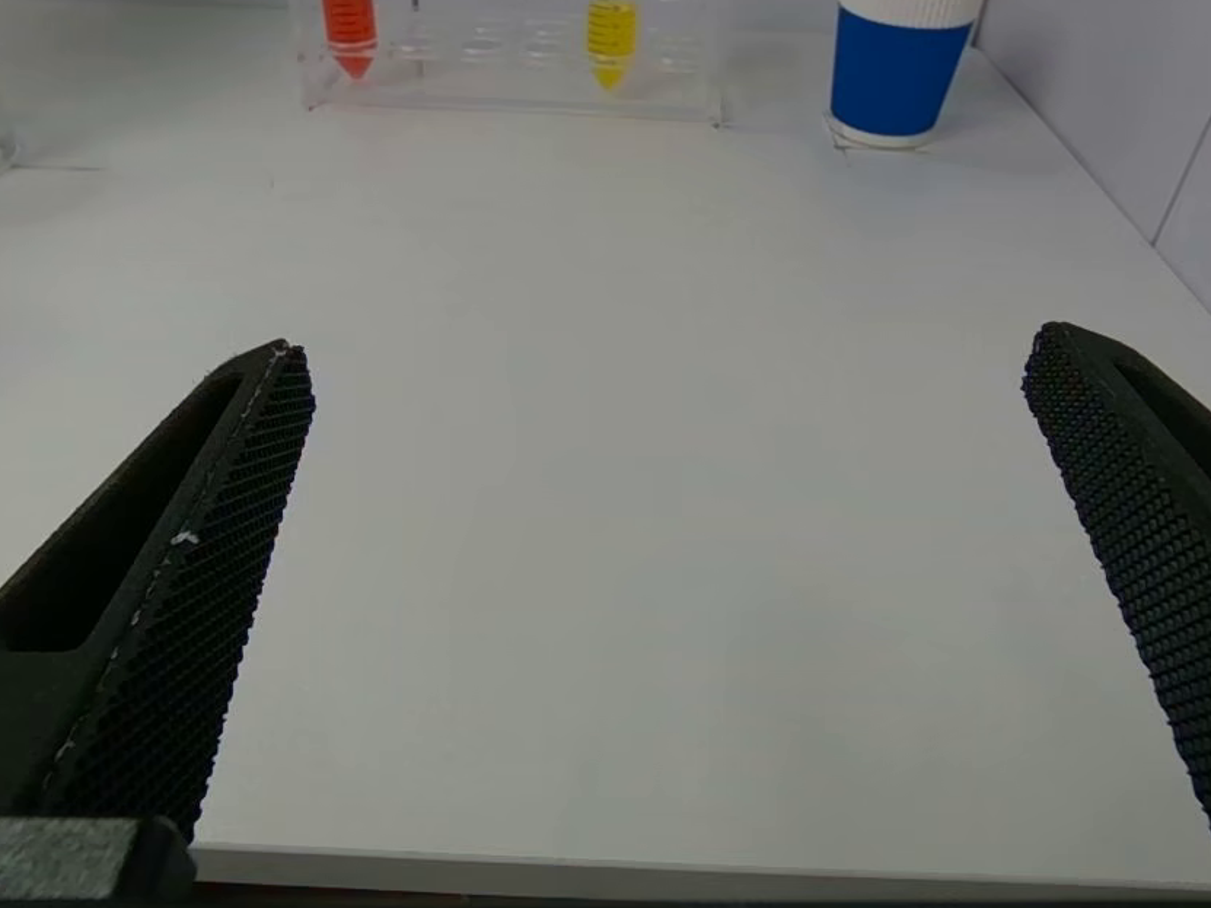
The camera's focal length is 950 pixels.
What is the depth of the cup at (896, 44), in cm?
47.5
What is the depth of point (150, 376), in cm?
33.9
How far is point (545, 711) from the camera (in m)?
0.24
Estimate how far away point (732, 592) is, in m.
0.27
